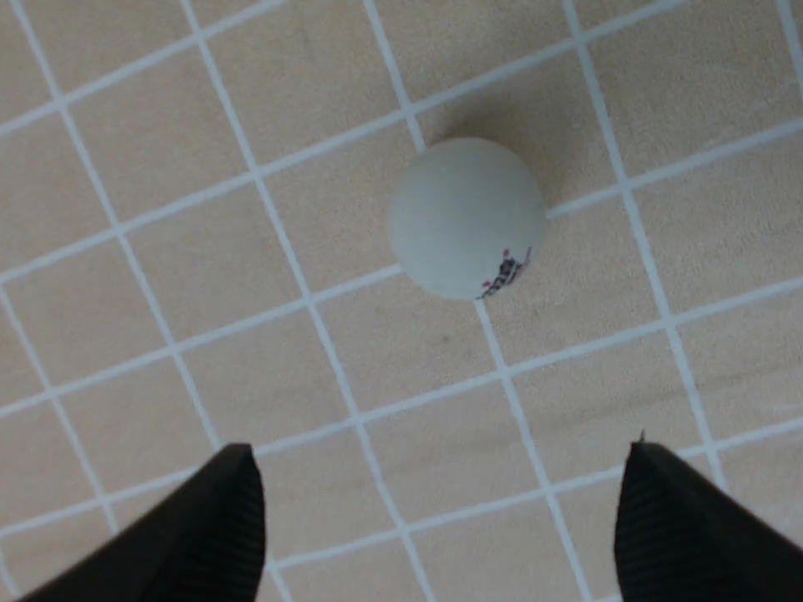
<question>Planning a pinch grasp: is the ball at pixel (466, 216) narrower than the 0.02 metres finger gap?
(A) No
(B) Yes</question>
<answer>(A) No</answer>
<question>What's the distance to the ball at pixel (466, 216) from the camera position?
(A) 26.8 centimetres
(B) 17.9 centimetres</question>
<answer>(B) 17.9 centimetres</answer>
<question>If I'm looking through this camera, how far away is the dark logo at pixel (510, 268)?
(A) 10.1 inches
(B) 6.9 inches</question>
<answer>(B) 6.9 inches</answer>
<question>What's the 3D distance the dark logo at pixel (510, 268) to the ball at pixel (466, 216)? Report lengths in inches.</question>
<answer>0.7 inches</answer>
